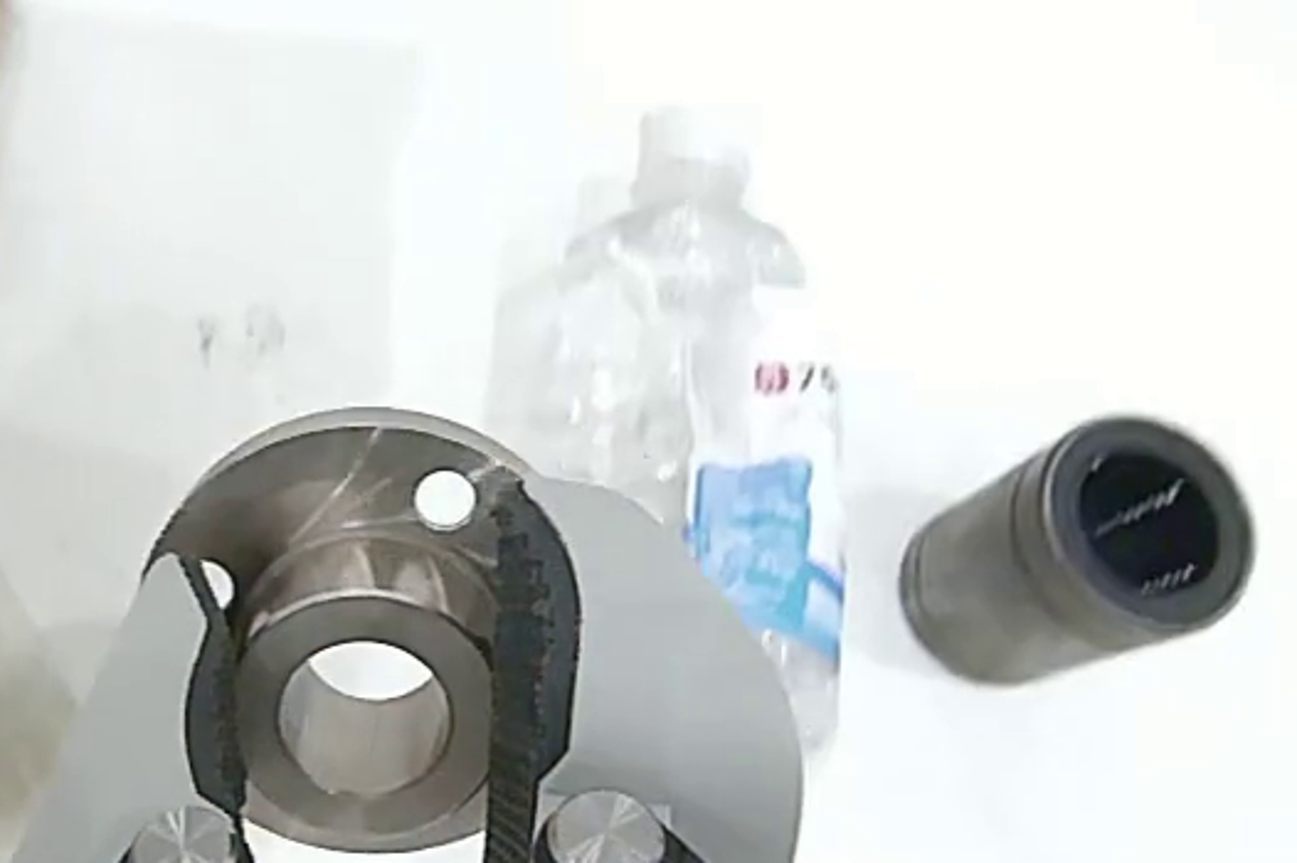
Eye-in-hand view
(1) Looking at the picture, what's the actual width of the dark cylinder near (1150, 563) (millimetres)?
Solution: 48 mm
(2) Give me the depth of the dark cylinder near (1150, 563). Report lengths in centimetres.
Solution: 27.2 cm
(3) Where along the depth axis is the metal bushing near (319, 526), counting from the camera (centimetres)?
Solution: 11.6 cm
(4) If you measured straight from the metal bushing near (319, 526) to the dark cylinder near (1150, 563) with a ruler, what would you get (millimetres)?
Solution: 235 mm
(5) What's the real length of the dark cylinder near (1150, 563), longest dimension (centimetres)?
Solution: 8.3 cm
